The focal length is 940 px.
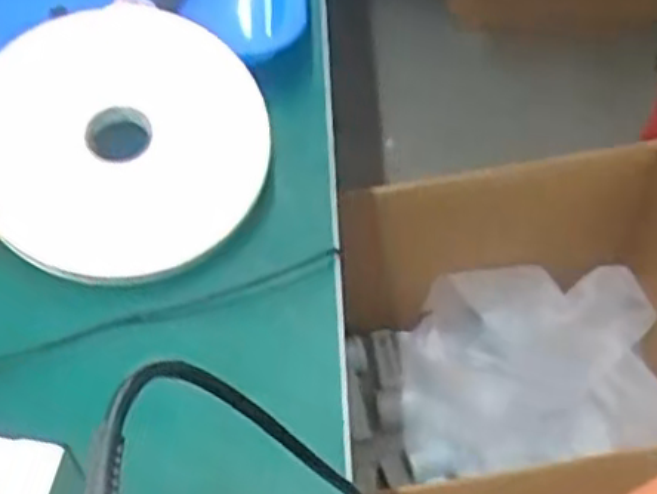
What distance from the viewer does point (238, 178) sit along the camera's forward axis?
22.40 inches

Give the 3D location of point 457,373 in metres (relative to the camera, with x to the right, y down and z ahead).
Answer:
(0.173, 0.169, 1.247)

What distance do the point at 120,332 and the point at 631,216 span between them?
0.846 m

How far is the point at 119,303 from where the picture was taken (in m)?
0.535

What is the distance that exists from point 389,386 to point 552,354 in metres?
0.224

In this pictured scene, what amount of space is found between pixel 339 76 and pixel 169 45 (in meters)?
0.870

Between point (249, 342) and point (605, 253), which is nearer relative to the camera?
point (249, 342)

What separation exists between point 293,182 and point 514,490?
43.4cm

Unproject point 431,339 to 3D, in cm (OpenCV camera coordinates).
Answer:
(14.3, 12.8, 129.8)

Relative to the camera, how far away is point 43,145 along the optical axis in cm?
55.8

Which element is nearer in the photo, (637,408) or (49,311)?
(49,311)

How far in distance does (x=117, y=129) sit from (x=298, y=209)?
0.404 ft

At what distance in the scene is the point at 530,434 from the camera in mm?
1174

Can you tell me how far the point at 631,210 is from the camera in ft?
3.913

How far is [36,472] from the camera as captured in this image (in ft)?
1.328

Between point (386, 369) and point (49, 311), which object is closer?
point (49, 311)

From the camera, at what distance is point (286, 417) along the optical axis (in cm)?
51.5

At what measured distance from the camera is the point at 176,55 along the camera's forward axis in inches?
23.11

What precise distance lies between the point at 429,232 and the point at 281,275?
68.1cm

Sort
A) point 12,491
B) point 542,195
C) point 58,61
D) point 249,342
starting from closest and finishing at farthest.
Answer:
1. point 12,491
2. point 249,342
3. point 58,61
4. point 542,195

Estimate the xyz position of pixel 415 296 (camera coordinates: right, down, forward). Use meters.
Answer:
(0.125, 0.072, 1.349)

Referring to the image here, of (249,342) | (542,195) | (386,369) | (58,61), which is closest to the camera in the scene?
(249,342)

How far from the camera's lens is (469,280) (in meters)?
1.256
